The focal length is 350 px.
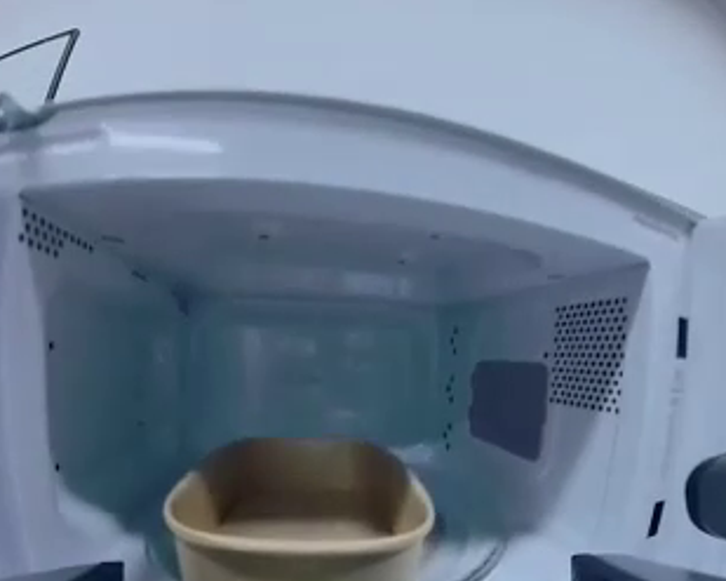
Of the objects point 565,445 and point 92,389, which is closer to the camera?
point 92,389

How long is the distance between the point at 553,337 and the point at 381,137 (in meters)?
0.18

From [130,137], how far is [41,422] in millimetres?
121

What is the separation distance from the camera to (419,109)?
13.7 centimetres

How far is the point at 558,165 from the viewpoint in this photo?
0.15 metres

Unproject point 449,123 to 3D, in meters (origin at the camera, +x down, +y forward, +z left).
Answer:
(-0.066, 0.139, -0.033)

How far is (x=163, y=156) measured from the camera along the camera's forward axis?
11.6cm

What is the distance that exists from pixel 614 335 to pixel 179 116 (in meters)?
0.23

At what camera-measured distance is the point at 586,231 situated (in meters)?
0.15

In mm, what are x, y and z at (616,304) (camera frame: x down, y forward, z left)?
(1, 180, -143)

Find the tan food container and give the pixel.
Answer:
(299,537)

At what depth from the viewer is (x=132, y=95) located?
4.55 inches

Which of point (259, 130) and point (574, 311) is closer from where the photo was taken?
point (259, 130)

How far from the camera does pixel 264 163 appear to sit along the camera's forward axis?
123 mm

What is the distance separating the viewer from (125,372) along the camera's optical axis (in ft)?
0.77

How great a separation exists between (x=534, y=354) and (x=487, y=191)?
6.22 inches

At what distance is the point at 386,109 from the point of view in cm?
13.4

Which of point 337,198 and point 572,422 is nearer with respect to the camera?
point 337,198
